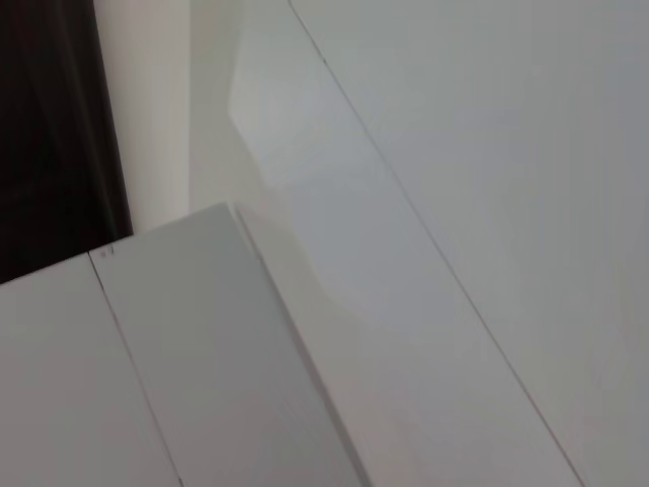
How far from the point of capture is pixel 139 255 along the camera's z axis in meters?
1.473

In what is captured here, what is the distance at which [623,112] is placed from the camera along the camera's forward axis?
1.436 ft

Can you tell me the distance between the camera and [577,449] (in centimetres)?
62.5

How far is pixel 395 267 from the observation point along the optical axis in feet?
2.696

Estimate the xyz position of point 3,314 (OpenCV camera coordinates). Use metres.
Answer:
(-0.741, 0.154, 1.403)

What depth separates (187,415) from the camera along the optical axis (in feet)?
4.484

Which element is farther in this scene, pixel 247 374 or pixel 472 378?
pixel 247 374

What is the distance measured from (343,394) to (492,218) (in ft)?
2.499

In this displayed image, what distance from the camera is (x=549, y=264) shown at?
561 mm

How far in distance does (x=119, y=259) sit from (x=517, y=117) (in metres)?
1.157

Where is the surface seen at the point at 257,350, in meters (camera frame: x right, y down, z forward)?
(-0.172, 0.243, 1.423)

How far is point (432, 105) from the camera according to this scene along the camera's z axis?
2.040ft

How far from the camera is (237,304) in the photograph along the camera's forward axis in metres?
1.453

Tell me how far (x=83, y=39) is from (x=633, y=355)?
90.24 inches

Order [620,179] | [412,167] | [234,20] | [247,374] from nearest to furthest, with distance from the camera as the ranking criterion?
[620,179], [412,167], [234,20], [247,374]

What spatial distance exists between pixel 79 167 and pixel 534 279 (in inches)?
130.17

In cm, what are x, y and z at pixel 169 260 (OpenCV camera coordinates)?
(-38.7, 3.4, 147.4)

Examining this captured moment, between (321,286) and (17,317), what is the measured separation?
2.451ft

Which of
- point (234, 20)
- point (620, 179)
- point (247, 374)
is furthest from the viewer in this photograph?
point (247, 374)

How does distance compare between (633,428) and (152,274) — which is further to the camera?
(152,274)

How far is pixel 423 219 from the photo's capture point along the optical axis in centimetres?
72.0

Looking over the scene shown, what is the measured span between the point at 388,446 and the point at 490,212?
0.684 m
